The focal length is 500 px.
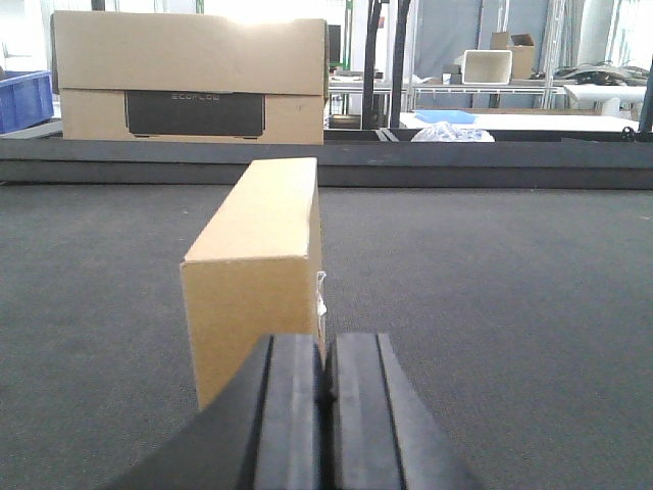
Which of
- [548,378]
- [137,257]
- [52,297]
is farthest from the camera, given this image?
[137,257]

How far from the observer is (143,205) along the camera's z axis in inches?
32.08

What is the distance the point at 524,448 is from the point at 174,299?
0.336 m

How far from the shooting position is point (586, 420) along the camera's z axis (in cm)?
35.3

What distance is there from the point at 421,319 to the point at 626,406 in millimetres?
174

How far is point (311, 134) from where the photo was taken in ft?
3.120

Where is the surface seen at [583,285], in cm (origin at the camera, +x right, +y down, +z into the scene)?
(29.8, 6.6, 56.0)

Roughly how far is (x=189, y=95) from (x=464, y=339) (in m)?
0.678

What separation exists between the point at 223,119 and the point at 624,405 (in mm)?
759

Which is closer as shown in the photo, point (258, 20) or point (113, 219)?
point (113, 219)

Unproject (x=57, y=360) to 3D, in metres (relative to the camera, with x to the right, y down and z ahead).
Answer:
(-0.203, 0.108, 0.405)

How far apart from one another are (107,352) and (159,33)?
649 mm

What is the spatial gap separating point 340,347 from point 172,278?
0.475m

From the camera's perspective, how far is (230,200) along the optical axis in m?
0.310

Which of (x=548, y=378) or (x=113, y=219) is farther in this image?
(x=113, y=219)

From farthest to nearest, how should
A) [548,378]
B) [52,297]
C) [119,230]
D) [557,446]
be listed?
[119,230] → [52,297] → [548,378] → [557,446]

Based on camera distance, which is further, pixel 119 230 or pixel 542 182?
pixel 542 182

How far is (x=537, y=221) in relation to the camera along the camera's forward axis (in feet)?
2.533

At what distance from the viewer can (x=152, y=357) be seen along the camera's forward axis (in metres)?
0.412

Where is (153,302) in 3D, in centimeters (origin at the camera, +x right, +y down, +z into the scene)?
(-15.7, 7.7, 50.0)

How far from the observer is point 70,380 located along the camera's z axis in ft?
1.251

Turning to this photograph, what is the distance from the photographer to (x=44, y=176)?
936 mm

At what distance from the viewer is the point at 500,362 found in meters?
0.416
